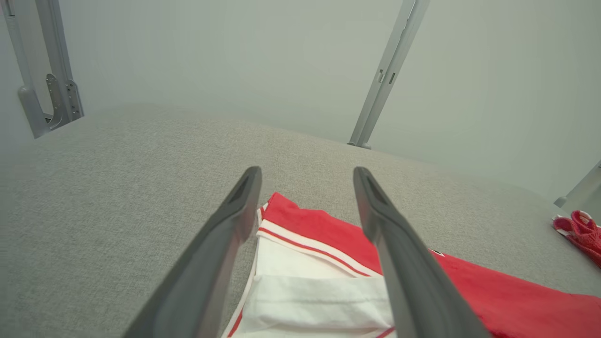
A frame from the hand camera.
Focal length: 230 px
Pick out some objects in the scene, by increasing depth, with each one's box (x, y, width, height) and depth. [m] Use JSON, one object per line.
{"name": "red and white shirt", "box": [223, 193, 378, 145], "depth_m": 0.210}
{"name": "red cloth", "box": [263, 193, 338, 145], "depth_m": 0.233}

